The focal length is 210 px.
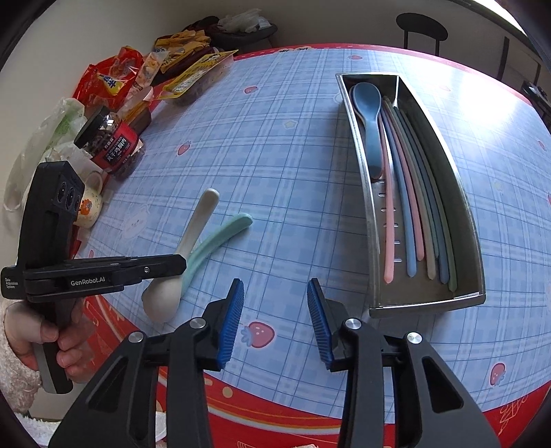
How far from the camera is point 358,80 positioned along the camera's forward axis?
0.714ft

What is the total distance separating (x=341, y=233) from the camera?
184 mm

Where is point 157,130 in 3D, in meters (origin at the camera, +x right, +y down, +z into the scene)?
(-0.252, -0.215, 0.374)

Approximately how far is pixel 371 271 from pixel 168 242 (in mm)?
225

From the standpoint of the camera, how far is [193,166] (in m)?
0.28

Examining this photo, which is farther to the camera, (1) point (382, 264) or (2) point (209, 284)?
(2) point (209, 284)

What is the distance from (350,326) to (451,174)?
0.533 feet

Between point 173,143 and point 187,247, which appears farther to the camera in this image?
point 173,143

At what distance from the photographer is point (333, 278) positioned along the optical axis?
0.17 m

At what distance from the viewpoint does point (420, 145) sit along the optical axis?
18.6cm

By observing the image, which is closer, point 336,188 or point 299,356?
point 299,356

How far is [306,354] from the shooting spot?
0.15m

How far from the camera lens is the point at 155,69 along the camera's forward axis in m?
0.56

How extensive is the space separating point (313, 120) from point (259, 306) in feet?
0.76

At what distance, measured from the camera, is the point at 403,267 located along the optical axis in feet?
0.51

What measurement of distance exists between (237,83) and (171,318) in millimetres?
421

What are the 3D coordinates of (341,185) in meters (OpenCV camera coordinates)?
(0.067, -0.044, 0.201)

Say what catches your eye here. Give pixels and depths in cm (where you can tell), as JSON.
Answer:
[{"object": "red-labelled jar", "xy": [113, 144], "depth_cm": 27.8}, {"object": "steel utensil tray", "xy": [370, 220], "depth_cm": 13.9}, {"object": "small mug", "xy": [89, 203]}, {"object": "mint-green spoon", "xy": [224, 234], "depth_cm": 20.7}, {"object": "blue spoon", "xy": [370, 117], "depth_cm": 19.6}, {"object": "white spoon", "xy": [198, 220], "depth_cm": 18.9}]
